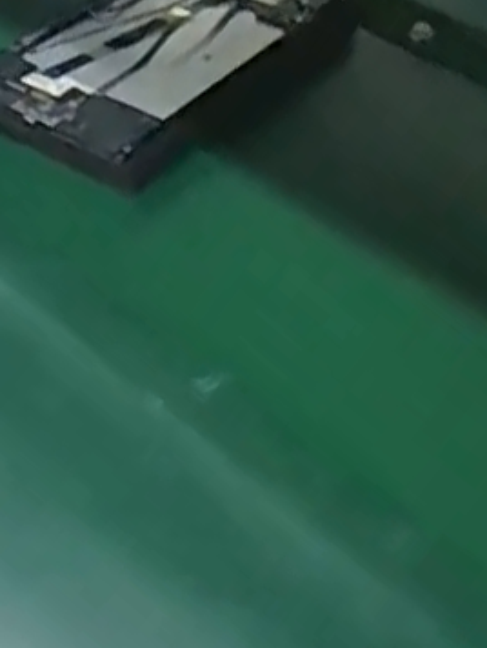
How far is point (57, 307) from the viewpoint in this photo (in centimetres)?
84.3

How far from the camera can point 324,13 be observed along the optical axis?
0.72 m

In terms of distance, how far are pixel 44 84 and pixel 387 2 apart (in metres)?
0.24

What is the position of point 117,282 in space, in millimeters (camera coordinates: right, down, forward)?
(-105, -34, 866)

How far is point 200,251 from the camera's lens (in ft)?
2.88

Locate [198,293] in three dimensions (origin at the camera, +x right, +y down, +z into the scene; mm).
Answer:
(-37, -25, 875)

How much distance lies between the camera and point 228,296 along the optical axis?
0.88 metres

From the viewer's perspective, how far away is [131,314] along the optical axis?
0.87m

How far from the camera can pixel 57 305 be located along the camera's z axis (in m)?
0.84

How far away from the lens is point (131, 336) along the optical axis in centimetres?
87.4

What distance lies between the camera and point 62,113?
0.64 metres

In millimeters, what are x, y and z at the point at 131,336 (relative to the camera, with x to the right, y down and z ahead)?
(-95, 12, 874)

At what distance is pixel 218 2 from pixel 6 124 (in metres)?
0.18

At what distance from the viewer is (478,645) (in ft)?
3.04
